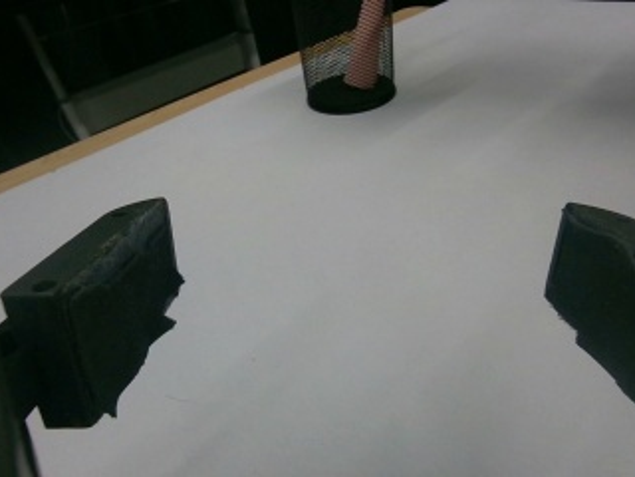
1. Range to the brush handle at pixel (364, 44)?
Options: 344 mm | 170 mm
344 mm
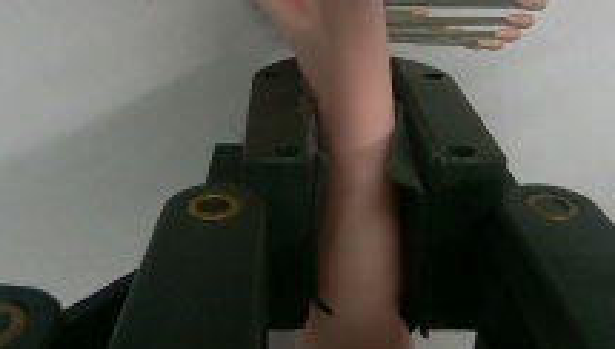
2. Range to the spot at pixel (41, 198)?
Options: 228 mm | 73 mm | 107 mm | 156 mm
107 mm
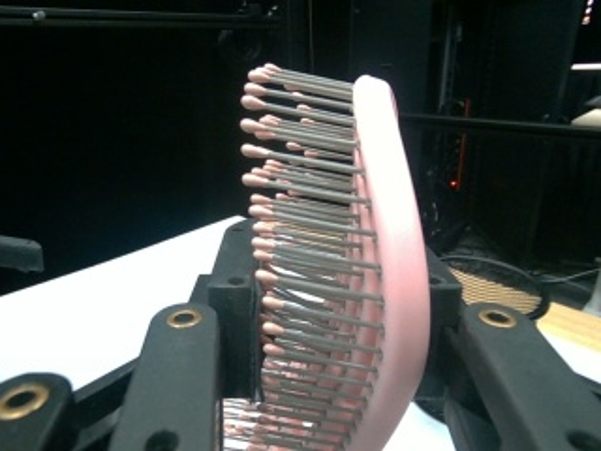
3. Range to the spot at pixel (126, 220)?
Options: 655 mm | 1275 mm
1275 mm
